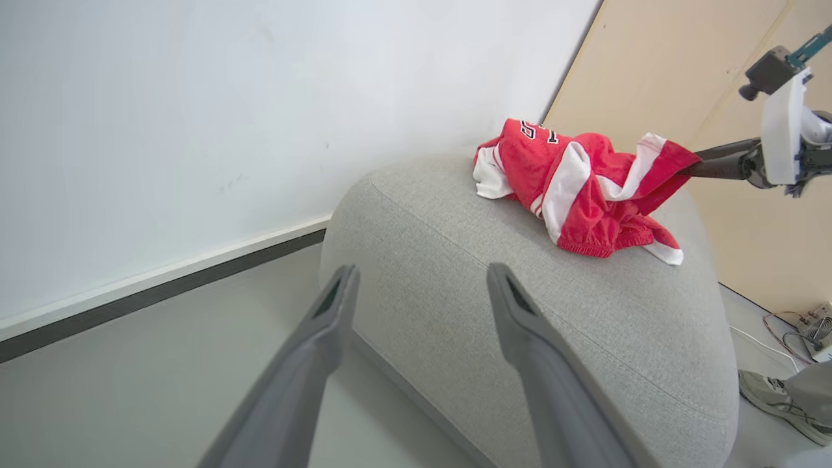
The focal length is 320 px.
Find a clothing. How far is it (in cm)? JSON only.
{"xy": [590, 187], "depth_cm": 34.7}
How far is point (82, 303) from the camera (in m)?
0.441
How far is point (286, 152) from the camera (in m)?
0.586
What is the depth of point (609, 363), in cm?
30.8
